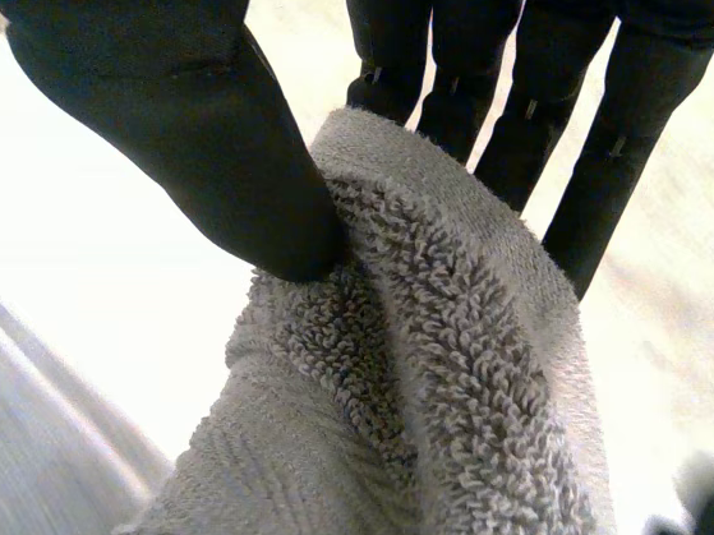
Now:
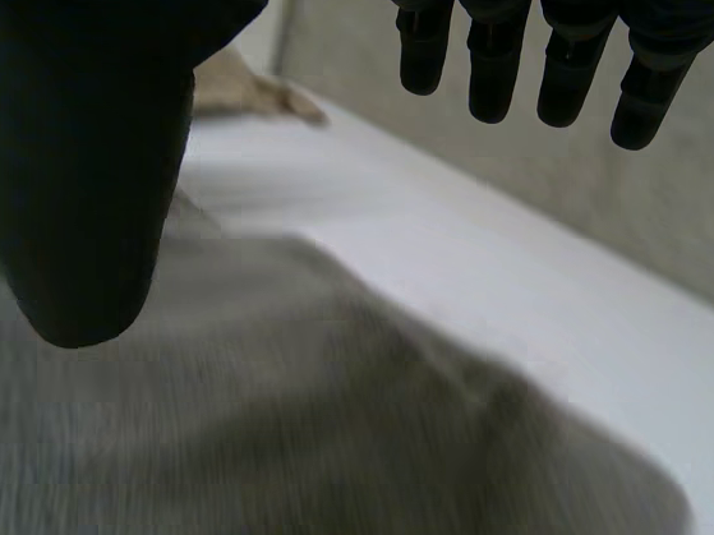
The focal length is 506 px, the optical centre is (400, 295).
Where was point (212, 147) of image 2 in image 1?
out of view
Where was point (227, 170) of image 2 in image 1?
out of view
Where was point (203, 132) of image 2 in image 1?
out of view
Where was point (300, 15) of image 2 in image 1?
out of view
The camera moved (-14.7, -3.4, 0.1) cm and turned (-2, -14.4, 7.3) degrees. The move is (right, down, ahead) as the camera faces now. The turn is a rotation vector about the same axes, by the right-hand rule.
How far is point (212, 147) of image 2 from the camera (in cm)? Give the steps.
Match in image 1: out of view, so can't triangulate
Estimated depth: about 46.2 cm
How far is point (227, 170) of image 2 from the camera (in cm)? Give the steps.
Match in image 1: out of view, so can't triangulate
Estimated depth: about 42.8 cm
